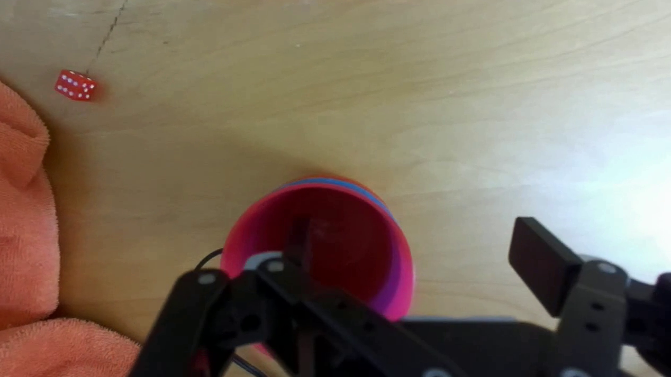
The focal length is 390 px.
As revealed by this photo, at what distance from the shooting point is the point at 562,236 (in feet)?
0.869

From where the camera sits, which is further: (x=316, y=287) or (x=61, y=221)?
(x=61, y=221)

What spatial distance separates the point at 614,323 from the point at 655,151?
230mm

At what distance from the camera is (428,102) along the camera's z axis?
10.11 inches

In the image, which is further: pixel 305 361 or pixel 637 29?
pixel 637 29

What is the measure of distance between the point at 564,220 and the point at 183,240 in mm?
266

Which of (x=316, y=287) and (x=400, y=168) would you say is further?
(x=400, y=168)

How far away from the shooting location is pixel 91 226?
28.2 centimetres

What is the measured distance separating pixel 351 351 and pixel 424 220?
19.9cm

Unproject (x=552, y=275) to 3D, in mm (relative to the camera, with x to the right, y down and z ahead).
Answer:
(73, 29, 130)

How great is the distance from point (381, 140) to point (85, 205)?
21.6 cm

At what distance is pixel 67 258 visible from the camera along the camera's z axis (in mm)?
286

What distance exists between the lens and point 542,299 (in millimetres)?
136

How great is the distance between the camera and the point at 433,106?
25.7 centimetres

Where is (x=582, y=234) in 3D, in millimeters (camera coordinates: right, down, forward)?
(169, 31, 264)

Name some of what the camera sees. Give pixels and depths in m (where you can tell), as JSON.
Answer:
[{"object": "red die", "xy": [75, 85], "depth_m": 0.253}, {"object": "black cord", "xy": [250, 367]}]

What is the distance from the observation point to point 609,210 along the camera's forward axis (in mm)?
261

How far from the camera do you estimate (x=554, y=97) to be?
9.91 inches
